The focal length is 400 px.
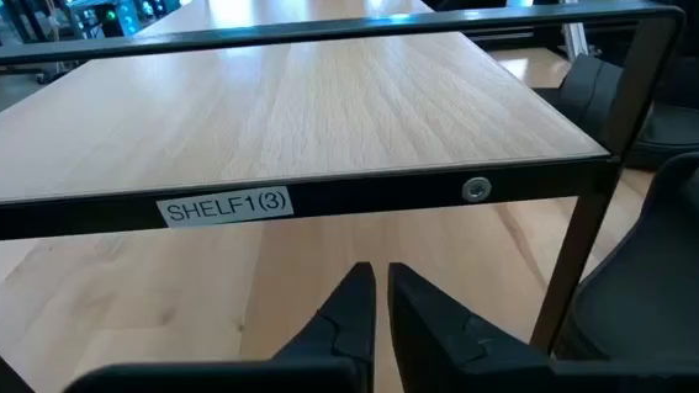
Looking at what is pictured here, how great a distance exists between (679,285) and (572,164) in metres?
0.188

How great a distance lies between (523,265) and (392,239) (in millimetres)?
91

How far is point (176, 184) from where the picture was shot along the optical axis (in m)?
0.090

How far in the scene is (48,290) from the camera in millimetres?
267

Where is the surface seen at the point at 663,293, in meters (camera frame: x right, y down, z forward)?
(0.170, 0.053, 0.215)

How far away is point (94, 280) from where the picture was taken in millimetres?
273

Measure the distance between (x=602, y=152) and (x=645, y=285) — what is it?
0.172 metres

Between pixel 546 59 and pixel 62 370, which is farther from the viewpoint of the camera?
pixel 546 59

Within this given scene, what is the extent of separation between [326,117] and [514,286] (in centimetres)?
19.5

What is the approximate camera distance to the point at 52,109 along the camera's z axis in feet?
0.423

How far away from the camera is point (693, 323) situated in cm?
19.9

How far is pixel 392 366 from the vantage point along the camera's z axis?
0.699ft

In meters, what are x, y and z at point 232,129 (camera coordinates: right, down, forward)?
(-0.033, -0.019, 0.112)

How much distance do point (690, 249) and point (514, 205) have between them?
0.114 m

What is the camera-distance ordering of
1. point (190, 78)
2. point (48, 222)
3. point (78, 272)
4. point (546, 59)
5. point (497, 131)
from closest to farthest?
1. point (48, 222)
2. point (497, 131)
3. point (190, 78)
4. point (78, 272)
5. point (546, 59)

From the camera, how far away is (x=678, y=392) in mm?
36

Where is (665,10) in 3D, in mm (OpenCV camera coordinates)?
(63, -37, 81)

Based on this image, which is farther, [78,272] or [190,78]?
[78,272]

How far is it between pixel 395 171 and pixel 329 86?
0.192 feet

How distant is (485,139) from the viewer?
104mm

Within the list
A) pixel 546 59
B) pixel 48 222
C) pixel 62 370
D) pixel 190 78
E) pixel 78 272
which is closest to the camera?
pixel 48 222

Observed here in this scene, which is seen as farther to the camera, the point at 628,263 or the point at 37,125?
the point at 628,263

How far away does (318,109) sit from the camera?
122mm
